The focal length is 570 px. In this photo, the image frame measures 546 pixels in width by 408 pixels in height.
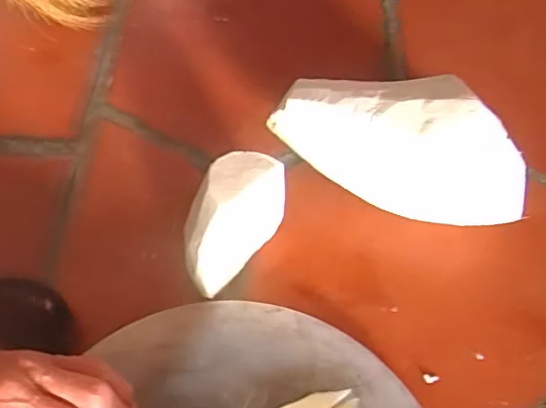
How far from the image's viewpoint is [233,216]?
40.0 centimetres

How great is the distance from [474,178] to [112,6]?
417 millimetres

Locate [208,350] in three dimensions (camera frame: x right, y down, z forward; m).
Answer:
(-0.048, 0.109, 0.421)

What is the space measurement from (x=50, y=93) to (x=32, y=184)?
0.10 m

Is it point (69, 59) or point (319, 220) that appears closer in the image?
point (319, 220)

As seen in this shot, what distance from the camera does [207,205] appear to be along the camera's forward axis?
1.274ft

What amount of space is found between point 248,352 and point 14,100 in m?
0.34

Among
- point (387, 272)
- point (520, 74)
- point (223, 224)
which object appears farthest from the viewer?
point (520, 74)

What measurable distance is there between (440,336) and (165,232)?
9.13 inches

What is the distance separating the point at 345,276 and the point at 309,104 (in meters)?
0.14

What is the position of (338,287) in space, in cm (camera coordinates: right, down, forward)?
(5.1, 6.5, 44.5)

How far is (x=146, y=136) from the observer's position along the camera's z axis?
0.52 meters

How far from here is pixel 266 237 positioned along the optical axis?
45.8 centimetres

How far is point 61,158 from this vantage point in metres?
0.52

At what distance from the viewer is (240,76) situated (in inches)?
21.85

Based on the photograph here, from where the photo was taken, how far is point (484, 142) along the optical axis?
0.39 meters

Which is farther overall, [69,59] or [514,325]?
[69,59]

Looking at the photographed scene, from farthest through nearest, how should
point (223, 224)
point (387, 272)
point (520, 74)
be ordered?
point (520, 74) > point (387, 272) > point (223, 224)

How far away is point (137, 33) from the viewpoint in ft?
1.90

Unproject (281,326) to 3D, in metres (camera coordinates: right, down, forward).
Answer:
(0.006, 0.091, 0.422)

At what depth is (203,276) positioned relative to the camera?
0.42 m

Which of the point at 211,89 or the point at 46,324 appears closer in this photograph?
the point at 46,324

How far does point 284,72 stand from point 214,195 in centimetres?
21.6
